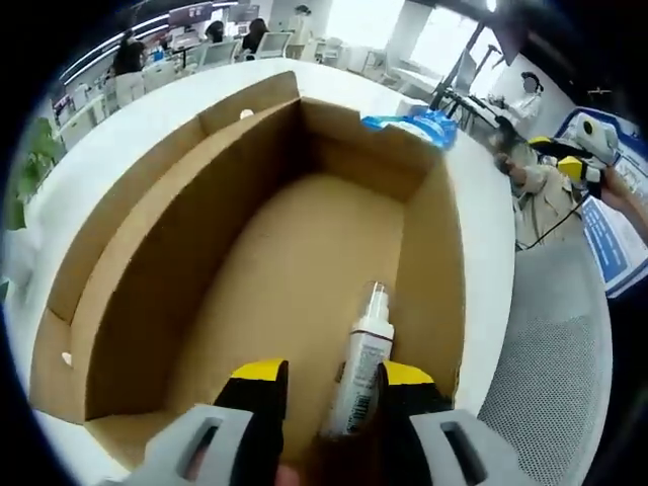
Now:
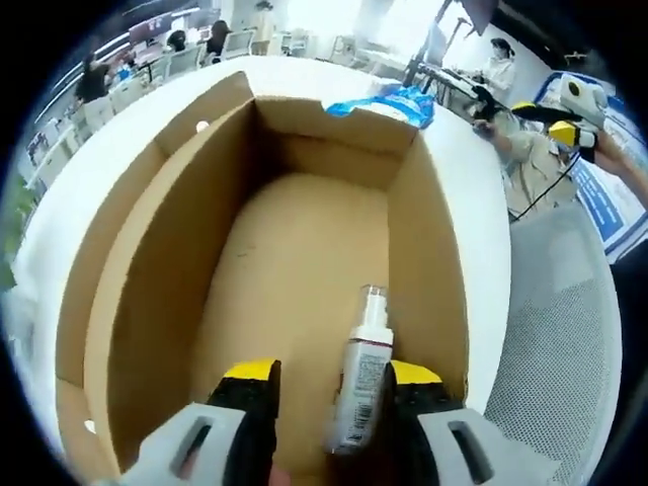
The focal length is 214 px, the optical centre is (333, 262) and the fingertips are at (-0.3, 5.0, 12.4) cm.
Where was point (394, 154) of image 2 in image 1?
[416, 170]
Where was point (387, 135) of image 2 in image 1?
[413, 152]
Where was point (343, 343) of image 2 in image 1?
[347, 335]
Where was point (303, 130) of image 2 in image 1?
[338, 135]
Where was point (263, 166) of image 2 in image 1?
[296, 162]
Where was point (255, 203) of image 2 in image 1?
[282, 194]
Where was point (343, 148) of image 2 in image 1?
[372, 157]
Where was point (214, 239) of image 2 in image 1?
[234, 222]
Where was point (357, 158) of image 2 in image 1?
[383, 169]
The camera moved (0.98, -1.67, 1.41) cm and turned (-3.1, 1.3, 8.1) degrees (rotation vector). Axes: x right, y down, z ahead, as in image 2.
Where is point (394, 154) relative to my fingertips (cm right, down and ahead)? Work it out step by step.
In image 1: (416, 170)
Lens distortion: too large to triangulate
Estimated depth: about 18.0 cm
Right of the camera: about 5.8 cm
Down from the camera: about -10.4 cm
From the fingertips = (right, down, depth) - fingertips = (5.8, -10.4, 18.0) - (-0.3, 5.0, 12.4) = (6.1, -15.4, 5.6) cm
Between the fingers? no
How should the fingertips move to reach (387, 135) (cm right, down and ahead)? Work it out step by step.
In image 1: (413, 152)
Lens distortion: too large to triangulate
Estimated depth: about 16.3 cm
Right of the camera: about 4.8 cm
Down from the camera: about -11.5 cm
From the fingertips = (right, down, depth) - fingertips = (4.8, -11.5, 16.3) - (-0.3, 5.0, 12.4) = (5.1, -16.5, 3.9) cm
Between the fingers? no
